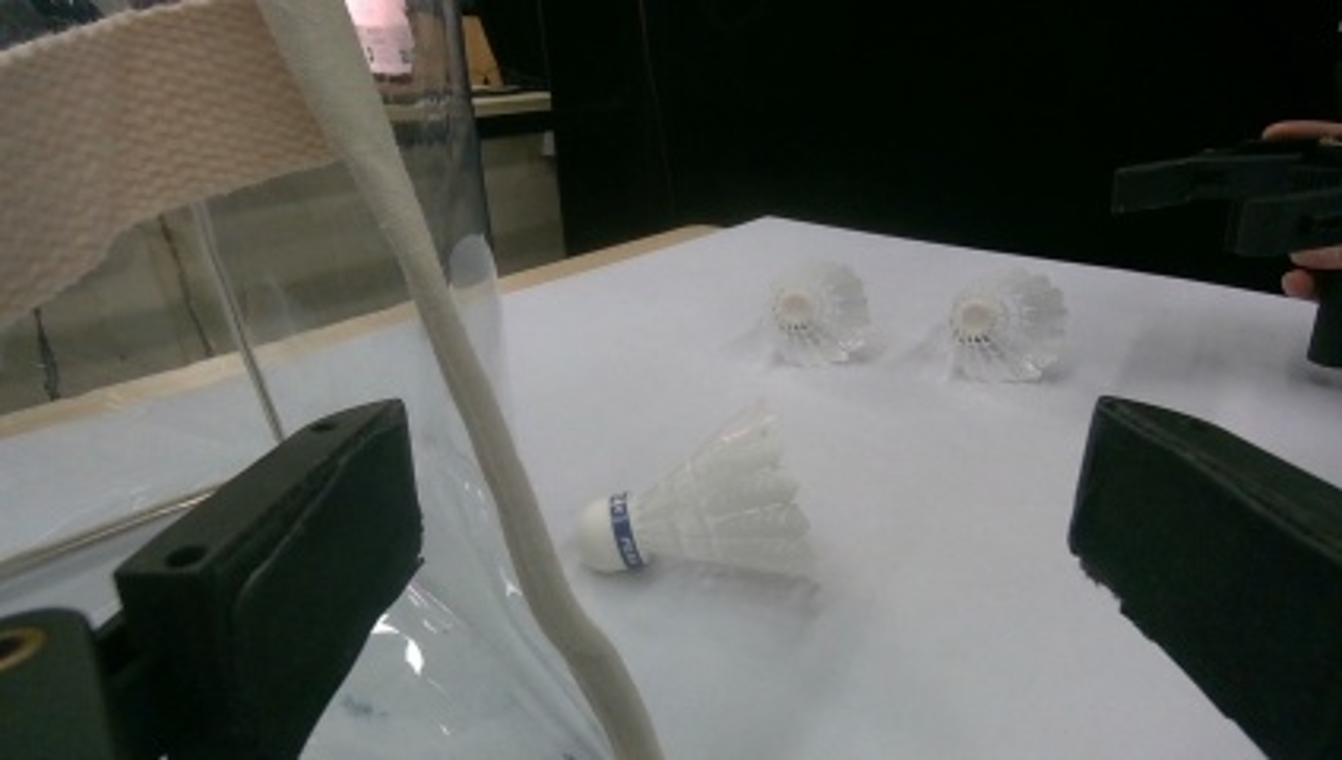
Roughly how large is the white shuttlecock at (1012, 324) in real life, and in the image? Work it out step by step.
True size ≈ 6.2 cm
Edge pixels: (951, 324), (1065, 324)
Apparent size = 1065 − 951 = 114 px
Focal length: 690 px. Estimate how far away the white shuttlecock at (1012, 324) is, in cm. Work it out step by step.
Distance = focal length × true size ÷ apparent size = 690 × 6.2 ÷ 114 = 37.5 cm
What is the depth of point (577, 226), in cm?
157.3
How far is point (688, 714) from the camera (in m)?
0.194
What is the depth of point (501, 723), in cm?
19.1
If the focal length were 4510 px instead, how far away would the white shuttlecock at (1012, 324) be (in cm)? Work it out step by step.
Distance = focal length × true size ÷ apparent size = 4510 × 6.2 ÷ 114 = 245.3 cm
